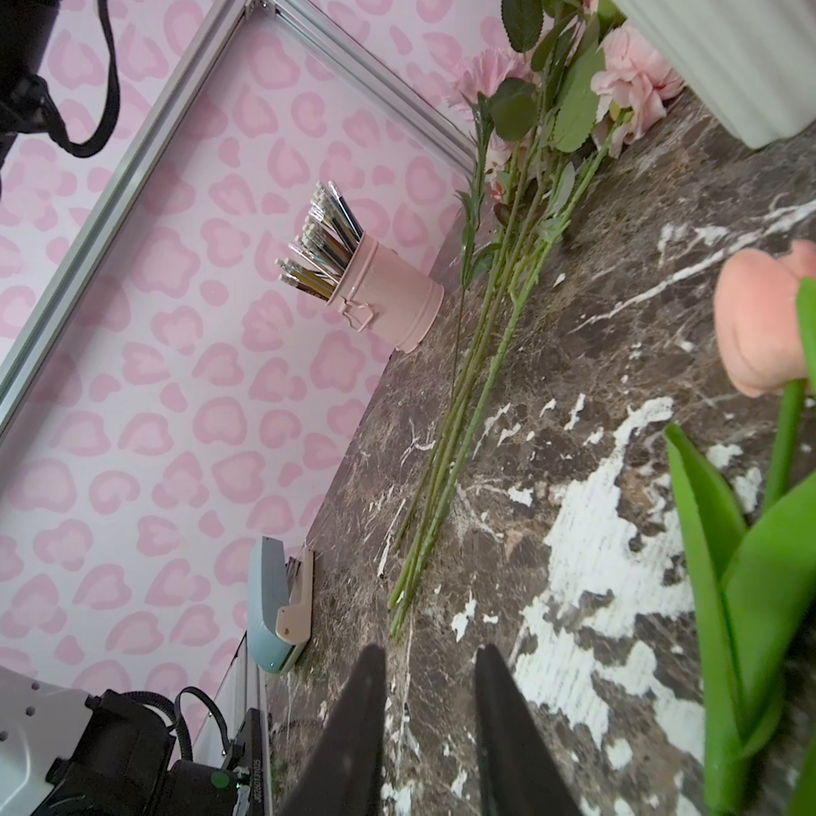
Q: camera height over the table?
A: It's 0.145 m up.
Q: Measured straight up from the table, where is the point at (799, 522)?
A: It's 0.016 m up.
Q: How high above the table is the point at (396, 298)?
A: Its height is 0.051 m.
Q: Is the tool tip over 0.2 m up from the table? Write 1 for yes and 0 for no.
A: 0
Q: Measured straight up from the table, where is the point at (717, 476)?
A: It's 0.000 m up.
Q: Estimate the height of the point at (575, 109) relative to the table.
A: Its height is 0.043 m.
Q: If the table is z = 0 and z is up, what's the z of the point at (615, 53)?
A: It's 0.045 m up.
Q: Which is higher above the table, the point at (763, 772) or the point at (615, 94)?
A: The point at (615, 94) is higher.
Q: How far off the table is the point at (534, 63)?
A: Its height is 0.068 m.
